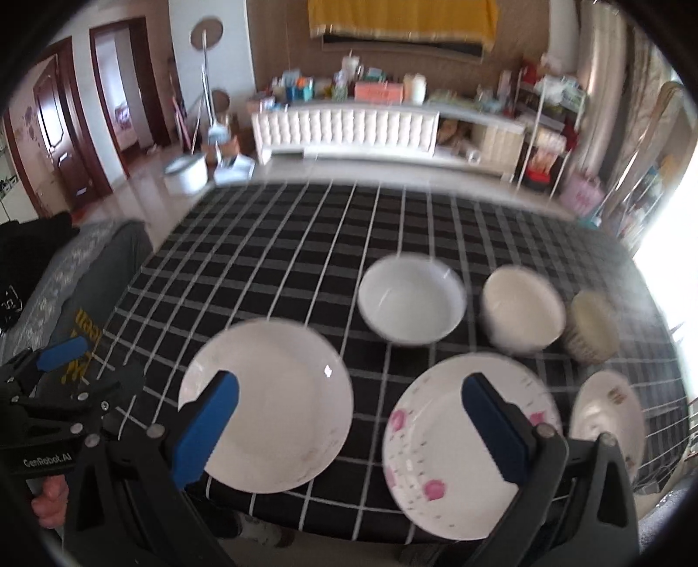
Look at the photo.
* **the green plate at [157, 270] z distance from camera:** green plate not visible
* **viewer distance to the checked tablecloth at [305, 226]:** 43.4 cm
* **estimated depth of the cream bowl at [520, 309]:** 29.1 cm
